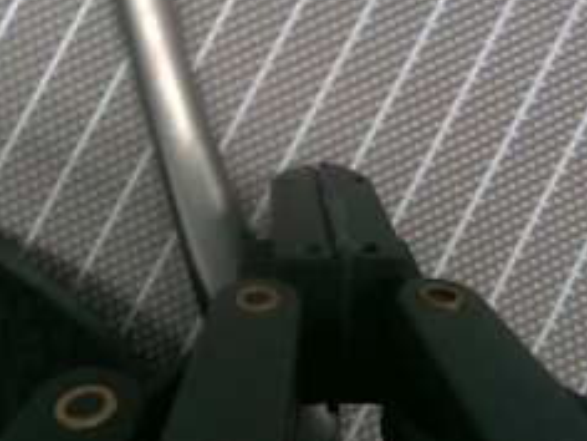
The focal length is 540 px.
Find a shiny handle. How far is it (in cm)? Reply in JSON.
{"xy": [160, 93], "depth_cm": 10.9}
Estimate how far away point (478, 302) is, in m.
0.070
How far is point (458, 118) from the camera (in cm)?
11.3
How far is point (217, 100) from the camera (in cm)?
11.1
